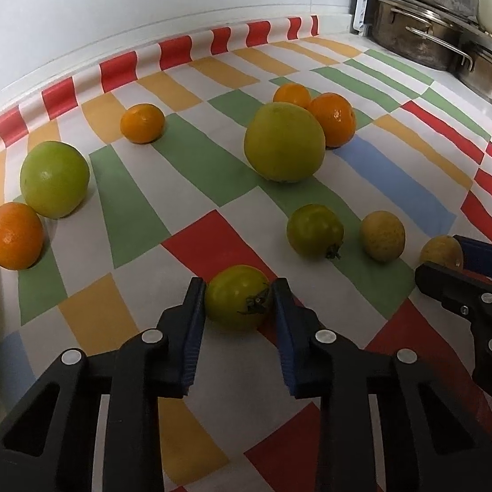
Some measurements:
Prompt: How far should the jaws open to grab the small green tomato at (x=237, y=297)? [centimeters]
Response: Somewhere near 2.5 cm.

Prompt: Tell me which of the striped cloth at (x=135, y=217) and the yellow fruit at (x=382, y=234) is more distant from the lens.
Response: The striped cloth is the more distant one.

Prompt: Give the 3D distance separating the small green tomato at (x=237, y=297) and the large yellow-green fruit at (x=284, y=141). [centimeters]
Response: Estimated: 8.7 cm.

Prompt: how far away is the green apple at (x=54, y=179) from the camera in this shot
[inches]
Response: Roughly 5.3 in.

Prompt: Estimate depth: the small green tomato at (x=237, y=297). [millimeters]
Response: Its depth is about 102 mm.

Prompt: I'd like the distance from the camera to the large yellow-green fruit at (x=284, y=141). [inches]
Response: Roughly 5.6 in.

